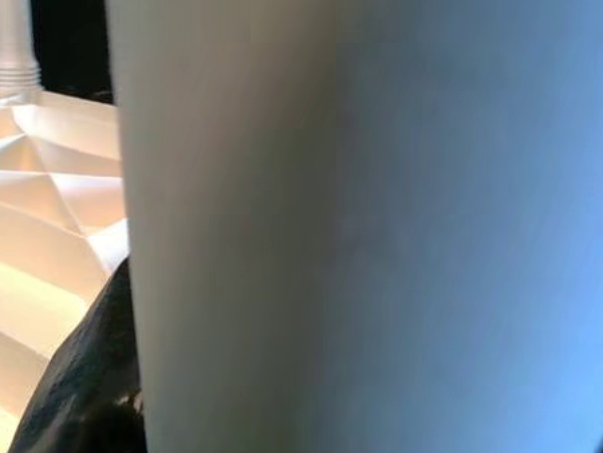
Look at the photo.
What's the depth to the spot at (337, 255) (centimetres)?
5.5 cm.
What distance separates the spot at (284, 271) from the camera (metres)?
0.056 m.
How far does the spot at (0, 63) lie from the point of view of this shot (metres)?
0.486 m.
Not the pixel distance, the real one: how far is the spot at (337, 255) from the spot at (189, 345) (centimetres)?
2.1 cm.
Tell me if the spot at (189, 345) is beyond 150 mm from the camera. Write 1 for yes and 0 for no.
0
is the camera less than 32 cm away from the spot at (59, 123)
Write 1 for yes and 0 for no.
0
